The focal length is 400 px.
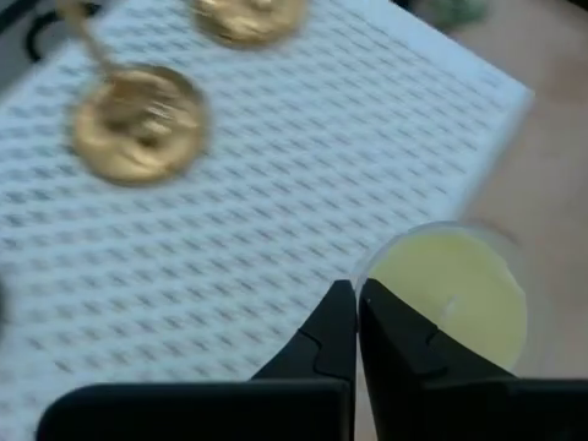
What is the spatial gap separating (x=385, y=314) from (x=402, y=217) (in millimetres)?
120

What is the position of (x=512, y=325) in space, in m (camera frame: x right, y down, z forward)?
(0.071, 0.034, 0.125)

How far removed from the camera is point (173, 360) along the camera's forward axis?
0.171 metres

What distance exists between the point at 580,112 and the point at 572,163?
0.060m

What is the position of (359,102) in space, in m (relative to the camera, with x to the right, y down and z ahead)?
(0.036, -0.064, 0.213)

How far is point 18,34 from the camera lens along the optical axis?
1.354 metres

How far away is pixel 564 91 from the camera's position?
38.7 centimetres

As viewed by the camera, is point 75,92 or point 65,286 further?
point 75,92

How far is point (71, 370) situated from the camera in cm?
16.8

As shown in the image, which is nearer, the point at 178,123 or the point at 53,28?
the point at 178,123

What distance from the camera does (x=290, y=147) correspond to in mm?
204

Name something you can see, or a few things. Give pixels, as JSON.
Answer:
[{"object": "small yellow candle", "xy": [457, 300]}]

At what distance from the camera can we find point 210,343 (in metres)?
0.173

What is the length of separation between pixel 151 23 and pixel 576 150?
38.2 cm

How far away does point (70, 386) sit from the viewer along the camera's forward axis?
0.167m

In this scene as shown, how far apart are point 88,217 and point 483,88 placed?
0.218 metres

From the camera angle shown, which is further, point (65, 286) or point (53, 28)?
point (53, 28)

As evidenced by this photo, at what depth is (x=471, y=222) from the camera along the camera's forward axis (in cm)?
34.2
